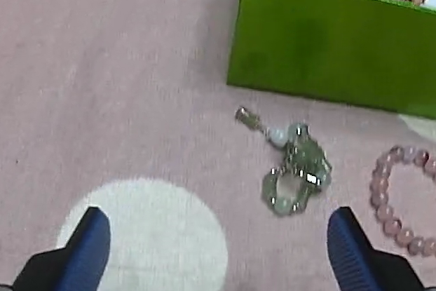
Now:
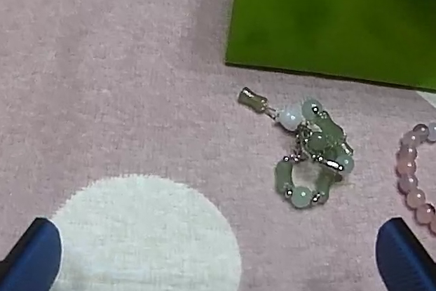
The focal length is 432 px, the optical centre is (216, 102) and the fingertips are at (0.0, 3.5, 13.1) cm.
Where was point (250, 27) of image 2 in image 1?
[250, 52]
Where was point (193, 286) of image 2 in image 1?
[186, 276]
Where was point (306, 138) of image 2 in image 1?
[291, 155]
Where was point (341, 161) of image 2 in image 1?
[320, 176]
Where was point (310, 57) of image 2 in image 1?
[302, 82]
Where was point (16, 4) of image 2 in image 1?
[41, 19]
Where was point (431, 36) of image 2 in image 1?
[411, 68]
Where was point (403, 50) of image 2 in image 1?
[388, 79]
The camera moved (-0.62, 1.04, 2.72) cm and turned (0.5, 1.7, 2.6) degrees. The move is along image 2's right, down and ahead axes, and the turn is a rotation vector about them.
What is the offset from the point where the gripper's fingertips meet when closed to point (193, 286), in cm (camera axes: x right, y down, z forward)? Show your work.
In image 1: (186, 276)
Lens distortion: noticeable, but triangulation still works here
With the camera's turn undone = (186, 276) rotated by (-0.5, -1.7, -2.6) degrees = (181, 282)
Disparity in x = 181 - 193 = -12 px
Pixels from centre = 181 - 216 = -35 px
Depth = (focal length * move right - pixels from centre * move ahead) / disparity = (432 * (-0.62) - (-35) * 2.72) / (-12) = (-267.84 - (-95.2)) / (-12) = -172.64 / (-12) = 14.4 cm
Right of the camera ≈ -0.8 cm
Down from the camera ≈ 6.6 cm
From the fingertips = (right, down, depth) - fingertips = (-0.8, 6.6, 14.4) - (0.0, 3.5, 13.1) = (-0.8, 3.1, 1.3) cm
Between the fingers? no
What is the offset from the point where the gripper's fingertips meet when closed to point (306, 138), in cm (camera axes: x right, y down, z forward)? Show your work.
In image 1: (291, 155)
Lens distortion: small
With the camera's turn undone = (291, 155) rotated by (-0.5, -1.7, -2.6) degrees = (280, 155)
Disparity in x = 280 - 306 = -26 px
Pixels from centre = 280 - 216 = 64 px
Depth = (focal length * move right - pixels from centre * move ahead) / disparity = (432 * (-0.62) - 64 * 2.72) / (-26) = (-267.84 - 174.08) / (-26) = -441.92 / (-26) = 17.0 cm
Right of the camera = (x - centre x) * depth / focal length = (306 - 216) * 17.0 / 432 = 3.5 cm
Down from the camera = (y - centre y) * depth / focal length = (138 - 102) * 17.0 / 432 = 1.4 cm
From the fingertips = (right, down, depth) - fingertips = (3.5, 1.4, 17.0) - (0.0, 3.5, 13.1) = (3.5, -2.1, 3.9) cm
Between the fingers? no
